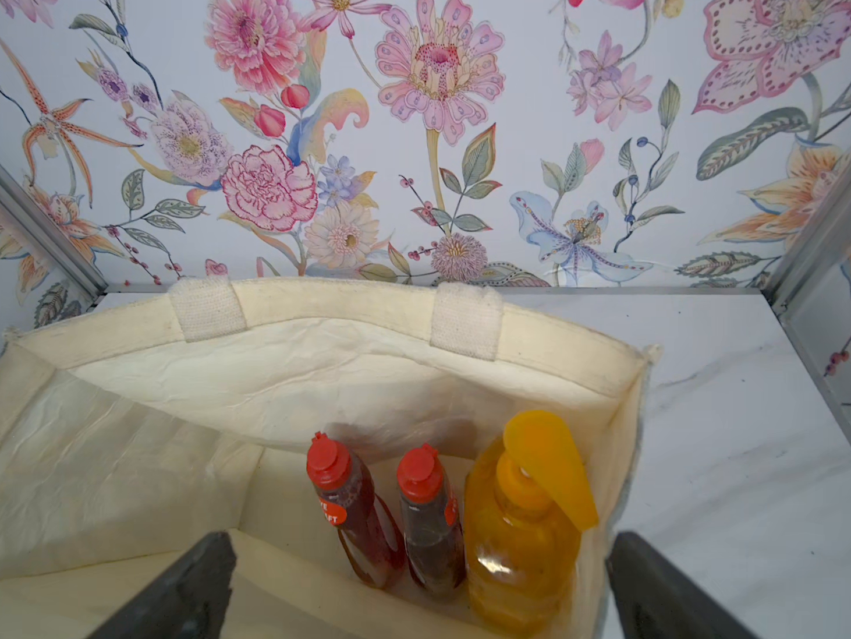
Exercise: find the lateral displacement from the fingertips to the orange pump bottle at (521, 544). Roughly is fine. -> Right by 6 cm
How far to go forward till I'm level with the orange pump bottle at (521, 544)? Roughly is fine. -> 9 cm
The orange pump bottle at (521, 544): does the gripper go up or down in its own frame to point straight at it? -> Down
